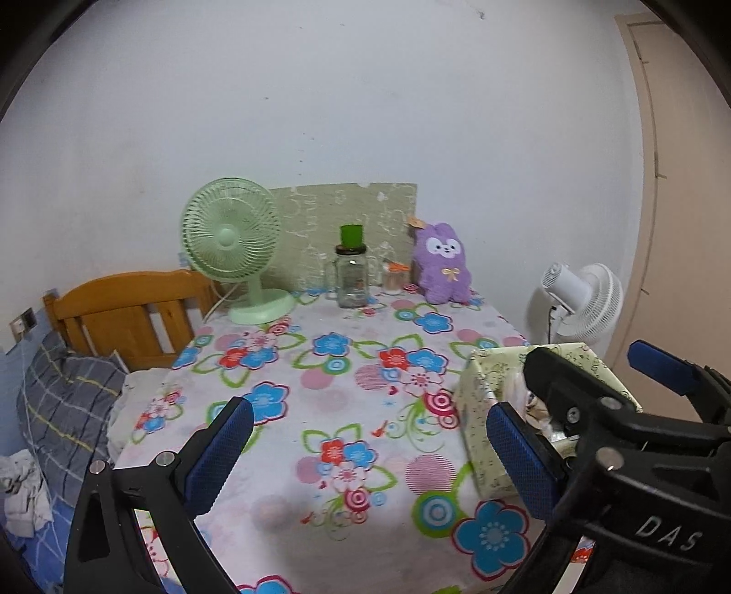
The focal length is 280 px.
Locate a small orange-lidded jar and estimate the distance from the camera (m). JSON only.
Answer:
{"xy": [394, 278], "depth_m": 0.699}

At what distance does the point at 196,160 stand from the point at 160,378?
565 mm

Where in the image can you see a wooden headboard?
[124, 315]

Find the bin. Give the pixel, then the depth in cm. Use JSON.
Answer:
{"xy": [475, 411], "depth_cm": 27.9}

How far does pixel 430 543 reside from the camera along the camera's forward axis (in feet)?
0.658

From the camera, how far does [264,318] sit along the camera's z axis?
23.81 inches

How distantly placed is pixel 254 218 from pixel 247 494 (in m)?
0.442

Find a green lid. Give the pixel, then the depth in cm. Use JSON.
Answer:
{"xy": [352, 236], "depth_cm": 59.4}

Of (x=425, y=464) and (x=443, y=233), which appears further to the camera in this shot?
(x=443, y=233)

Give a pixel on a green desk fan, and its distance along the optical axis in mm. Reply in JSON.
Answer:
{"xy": [230, 238], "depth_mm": 459}

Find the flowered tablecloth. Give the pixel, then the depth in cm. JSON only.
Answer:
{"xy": [320, 388], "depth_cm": 41.2}

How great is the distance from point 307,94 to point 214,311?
0.610m

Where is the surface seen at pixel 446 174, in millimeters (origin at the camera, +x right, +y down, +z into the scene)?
(209, -389, 666)

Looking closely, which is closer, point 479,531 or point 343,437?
point 479,531

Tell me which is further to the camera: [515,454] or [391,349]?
[391,349]

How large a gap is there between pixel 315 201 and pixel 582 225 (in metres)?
0.916

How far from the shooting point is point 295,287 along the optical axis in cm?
76.5

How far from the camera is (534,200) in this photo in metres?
0.715

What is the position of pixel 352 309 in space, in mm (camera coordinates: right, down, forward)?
(-36, -24, 651)

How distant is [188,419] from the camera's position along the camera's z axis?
1.106ft

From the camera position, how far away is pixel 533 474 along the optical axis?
6.7cm

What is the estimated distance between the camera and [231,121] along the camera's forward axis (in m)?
0.527

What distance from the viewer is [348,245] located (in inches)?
23.70
